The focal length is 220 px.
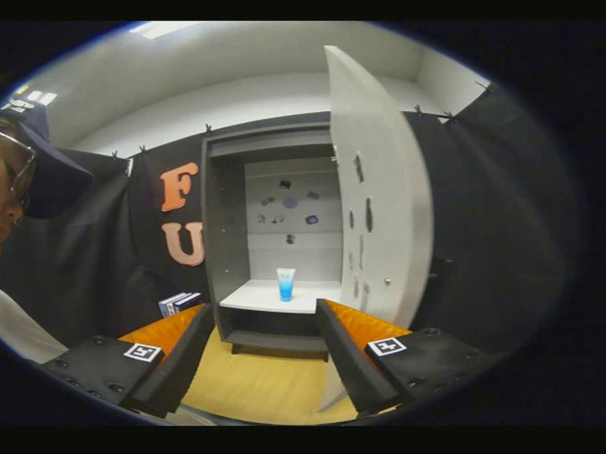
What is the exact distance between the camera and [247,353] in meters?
0.769

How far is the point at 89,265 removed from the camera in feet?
2.580

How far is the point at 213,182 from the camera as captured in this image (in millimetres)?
692

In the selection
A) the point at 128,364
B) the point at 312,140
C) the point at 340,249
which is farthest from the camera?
the point at 340,249

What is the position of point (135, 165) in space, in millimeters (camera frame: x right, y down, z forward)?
(-1210, -553, 1196)

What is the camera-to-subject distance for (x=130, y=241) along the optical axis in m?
1.123

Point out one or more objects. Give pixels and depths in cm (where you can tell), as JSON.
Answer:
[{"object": "wooden tabletop", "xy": [263, 382], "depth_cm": 58.5}, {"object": "dark grey cabinet", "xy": [223, 237]}]

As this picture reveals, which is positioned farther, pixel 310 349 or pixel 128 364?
pixel 310 349

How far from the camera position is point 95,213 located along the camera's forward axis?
880 mm

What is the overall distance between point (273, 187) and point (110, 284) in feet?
4.029

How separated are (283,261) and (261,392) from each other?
0.640m

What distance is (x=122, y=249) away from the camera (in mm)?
1072

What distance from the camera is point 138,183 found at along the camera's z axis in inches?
46.28

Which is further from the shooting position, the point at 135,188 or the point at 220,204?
the point at 135,188

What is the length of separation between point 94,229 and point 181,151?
32.00 inches

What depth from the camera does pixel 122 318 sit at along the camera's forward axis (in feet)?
3.073

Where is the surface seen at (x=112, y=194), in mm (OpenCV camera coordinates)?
(-1256, -268, 1026)

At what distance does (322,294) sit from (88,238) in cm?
134.1
